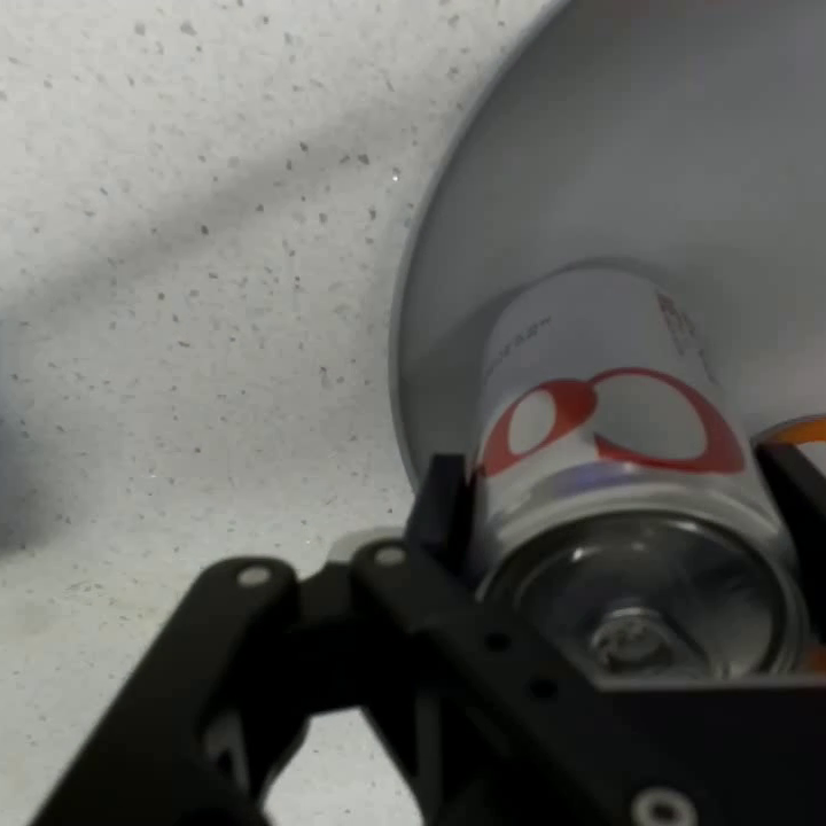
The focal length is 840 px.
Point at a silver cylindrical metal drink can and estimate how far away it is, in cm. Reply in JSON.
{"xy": [633, 548], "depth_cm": 13.5}
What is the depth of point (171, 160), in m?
0.223
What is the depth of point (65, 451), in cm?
28.0
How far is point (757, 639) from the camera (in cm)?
13.8
